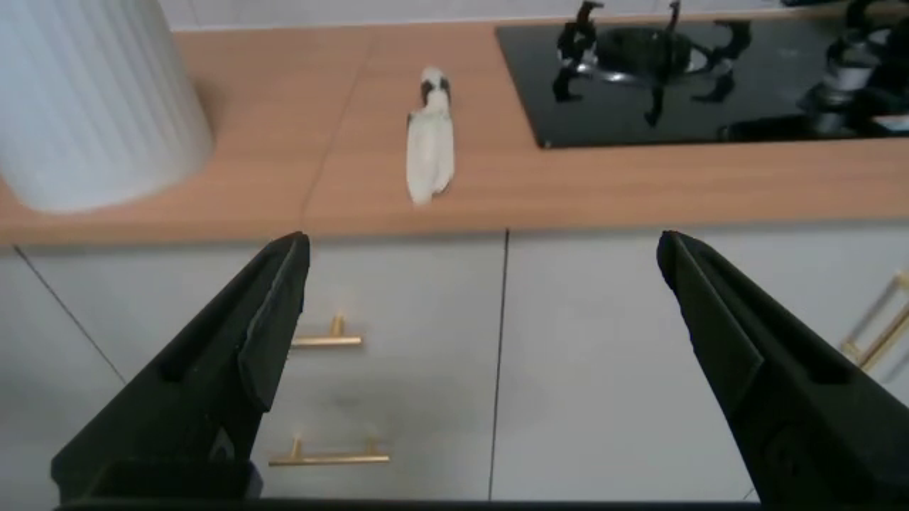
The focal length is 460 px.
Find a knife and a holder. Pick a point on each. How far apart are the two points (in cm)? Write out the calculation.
Knife: pixel (429, 139), depth ≈ 40.4 cm
Holder: pixel (93, 100), depth ≈ 31.1 cm
Gap across the image ≈ 22.5 cm
Depth gap = 40.4 - 31.1 = 9.3 cm
Straight-line distance = sqrt(gap across the image^2 + depth gap^2) = sqrt(22.5^2 + 9.3^2) = 24.3 cm
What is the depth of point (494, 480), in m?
0.718
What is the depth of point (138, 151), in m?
0.345
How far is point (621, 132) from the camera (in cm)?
43.9
